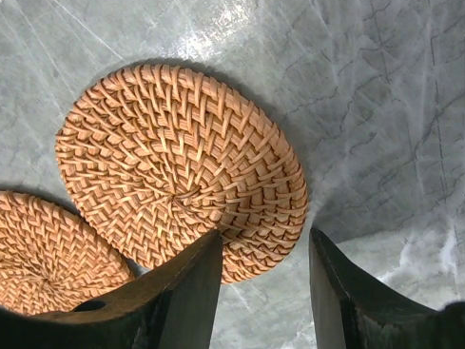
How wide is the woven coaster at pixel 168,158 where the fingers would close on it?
94mm
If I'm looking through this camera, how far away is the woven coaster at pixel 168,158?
The camera is 135mm from the woven coaster at pixel 168,158.
